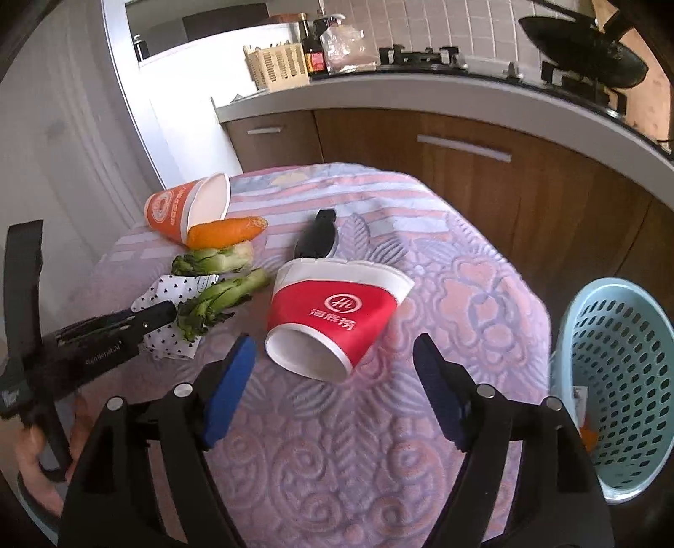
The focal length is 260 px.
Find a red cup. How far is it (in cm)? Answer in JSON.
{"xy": [331, 307], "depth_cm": 13.9}
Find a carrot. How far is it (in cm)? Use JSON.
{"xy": [226, 232], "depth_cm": 22.6}
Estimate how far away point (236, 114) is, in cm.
57.0
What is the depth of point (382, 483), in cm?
10.0
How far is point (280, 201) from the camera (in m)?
0.29
